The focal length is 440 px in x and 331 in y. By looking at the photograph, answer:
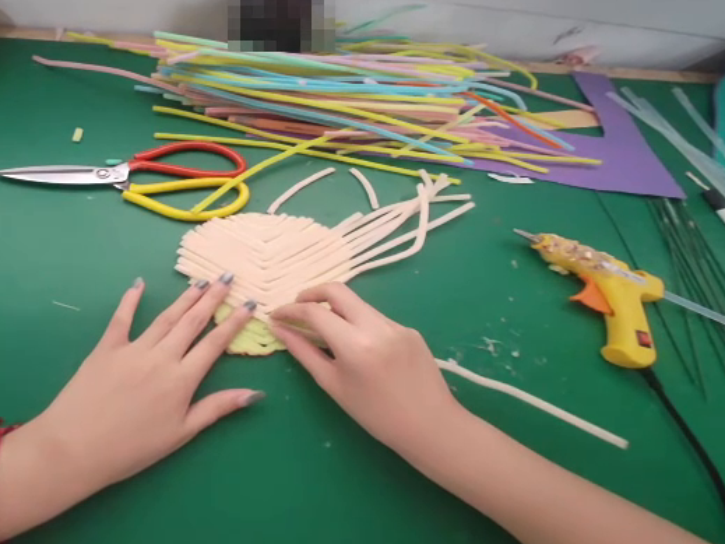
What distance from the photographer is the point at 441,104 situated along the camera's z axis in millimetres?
422

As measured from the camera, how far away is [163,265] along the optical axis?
312 mm

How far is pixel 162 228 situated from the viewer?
31.8 cm

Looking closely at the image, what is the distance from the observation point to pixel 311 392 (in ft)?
1.08

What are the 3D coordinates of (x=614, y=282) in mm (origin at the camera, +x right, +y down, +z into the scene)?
(195, 4, 436)

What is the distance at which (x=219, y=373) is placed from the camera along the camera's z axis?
0.31m

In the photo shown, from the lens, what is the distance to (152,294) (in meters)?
0.30

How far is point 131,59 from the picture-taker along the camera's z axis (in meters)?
0.35

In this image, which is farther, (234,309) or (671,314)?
(671,314)

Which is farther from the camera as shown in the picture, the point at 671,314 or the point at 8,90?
the point at 671,314

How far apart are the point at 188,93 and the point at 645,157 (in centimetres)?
50.3

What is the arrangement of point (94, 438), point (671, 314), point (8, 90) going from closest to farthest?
point (94, 438), point (8, 90), point (671, 314)

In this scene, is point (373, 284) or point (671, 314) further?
point (671, 314)

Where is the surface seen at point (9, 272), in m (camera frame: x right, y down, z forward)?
(-0.246, 0.008, 0.271)

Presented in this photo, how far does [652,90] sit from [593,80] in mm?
77

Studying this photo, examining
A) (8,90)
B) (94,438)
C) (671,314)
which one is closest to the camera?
(94,438)

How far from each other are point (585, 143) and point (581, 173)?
63 millimetres

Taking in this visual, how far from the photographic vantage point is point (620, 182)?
517mm

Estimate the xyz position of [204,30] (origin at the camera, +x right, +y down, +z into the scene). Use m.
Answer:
(-0.168, -0.355, 0.406)

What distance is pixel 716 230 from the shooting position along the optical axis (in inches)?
21.24

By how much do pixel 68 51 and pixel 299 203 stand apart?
12.86 inches

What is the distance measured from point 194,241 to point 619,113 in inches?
21.64

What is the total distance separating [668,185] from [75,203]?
587mm
